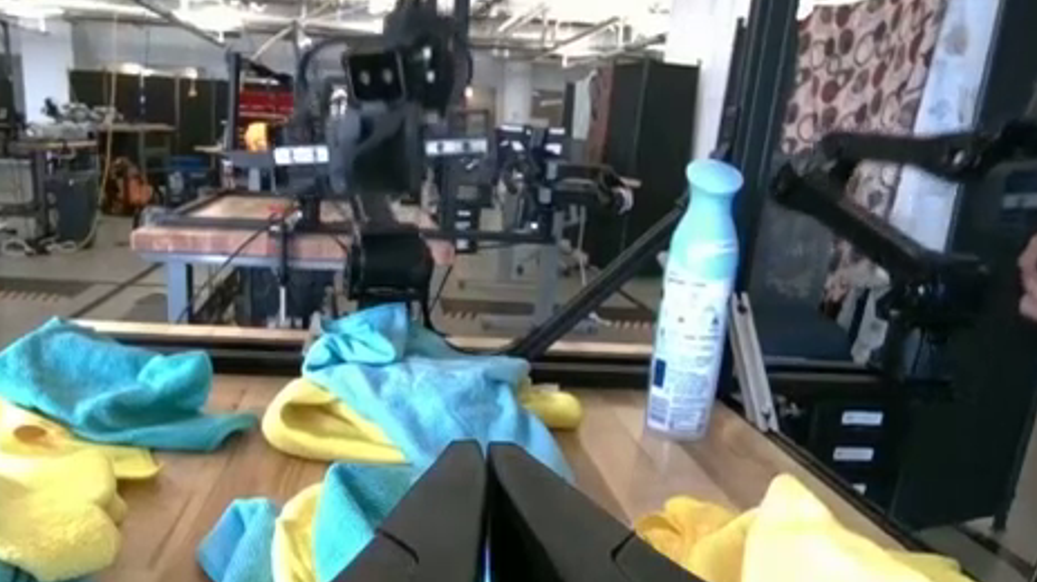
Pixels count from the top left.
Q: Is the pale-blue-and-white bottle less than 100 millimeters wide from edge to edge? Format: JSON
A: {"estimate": true}
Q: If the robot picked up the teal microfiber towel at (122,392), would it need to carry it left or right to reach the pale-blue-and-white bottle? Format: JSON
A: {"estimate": "right"}
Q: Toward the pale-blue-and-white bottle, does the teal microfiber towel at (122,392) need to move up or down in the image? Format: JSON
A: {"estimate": "up"}
